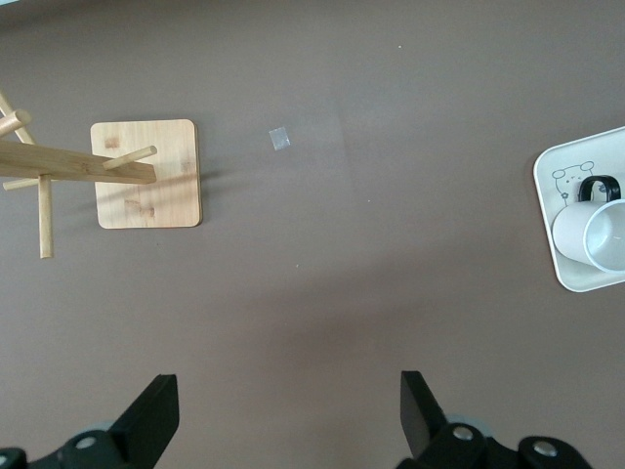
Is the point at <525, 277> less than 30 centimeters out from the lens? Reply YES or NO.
NO.
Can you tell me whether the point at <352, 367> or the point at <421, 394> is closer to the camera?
In this photo, of the point at <352, 367> and the point at <421, 394>, the one closer to the camera is the point at <421, 394>.
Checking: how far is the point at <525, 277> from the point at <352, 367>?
Measured point to point, the point at <525, 277> and the point at <352, 367> are 29.6 centimeters apart.
